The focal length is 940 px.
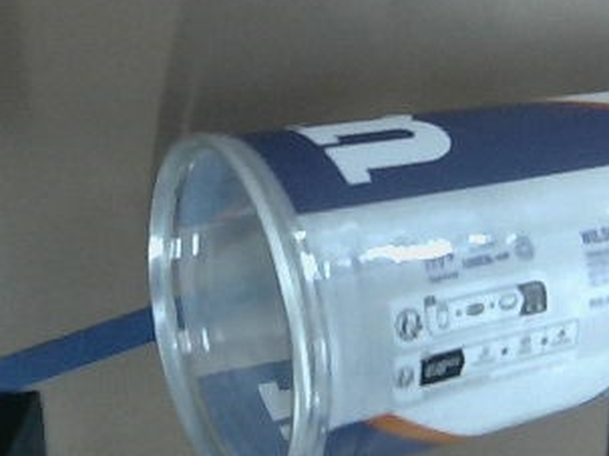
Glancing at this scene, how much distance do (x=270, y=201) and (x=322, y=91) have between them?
71 mm

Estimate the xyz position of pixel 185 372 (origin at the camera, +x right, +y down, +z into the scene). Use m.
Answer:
(-0.030, 0.036, 0.236)

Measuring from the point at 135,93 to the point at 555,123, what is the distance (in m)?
0.10

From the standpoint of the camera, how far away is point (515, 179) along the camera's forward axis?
0.659 feet

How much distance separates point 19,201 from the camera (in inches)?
8.50

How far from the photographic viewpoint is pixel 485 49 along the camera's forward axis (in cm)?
26.5

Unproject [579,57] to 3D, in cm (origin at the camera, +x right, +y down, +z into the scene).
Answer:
(8.2, -5.1, 28.2)

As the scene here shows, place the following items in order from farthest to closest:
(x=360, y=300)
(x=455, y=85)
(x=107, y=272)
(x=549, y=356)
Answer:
(x=455, y=85)
(x=107, y=272)
(x=549, y=356)
(x=360, y=300)

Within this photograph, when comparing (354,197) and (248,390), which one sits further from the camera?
(248,390)

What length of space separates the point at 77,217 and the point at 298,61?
0.07 meters

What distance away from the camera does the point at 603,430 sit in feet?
1.16

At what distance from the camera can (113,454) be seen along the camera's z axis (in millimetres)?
254

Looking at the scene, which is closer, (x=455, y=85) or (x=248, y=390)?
(x=248, y=390)

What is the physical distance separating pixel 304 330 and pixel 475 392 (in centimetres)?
4.4

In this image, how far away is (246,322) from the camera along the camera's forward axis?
0.736 feet

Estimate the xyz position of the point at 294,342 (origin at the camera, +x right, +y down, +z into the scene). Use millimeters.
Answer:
(-2, 22, 182)

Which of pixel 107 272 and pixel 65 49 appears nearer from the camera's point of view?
pixel 65 49

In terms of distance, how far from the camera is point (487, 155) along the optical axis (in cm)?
20.2

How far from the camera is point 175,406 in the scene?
240 mm

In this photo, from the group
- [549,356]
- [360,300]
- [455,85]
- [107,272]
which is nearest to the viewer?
[360,300]

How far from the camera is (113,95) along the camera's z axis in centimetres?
21.8

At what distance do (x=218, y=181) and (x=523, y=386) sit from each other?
81 mm

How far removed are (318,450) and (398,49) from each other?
0.11 meters
